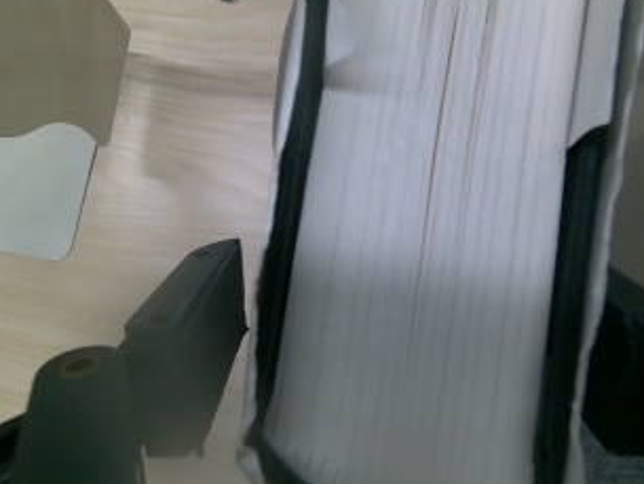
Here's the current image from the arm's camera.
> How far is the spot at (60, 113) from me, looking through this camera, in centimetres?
around 22.2 cm
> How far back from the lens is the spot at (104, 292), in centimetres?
around 27.6 cm
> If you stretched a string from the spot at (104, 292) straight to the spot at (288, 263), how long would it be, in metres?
around 0.222 m
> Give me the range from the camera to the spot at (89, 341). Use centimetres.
around 27.2 cm
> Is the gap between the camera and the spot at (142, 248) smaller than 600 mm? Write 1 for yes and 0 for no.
1
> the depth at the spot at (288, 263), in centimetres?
around 9.2 cm
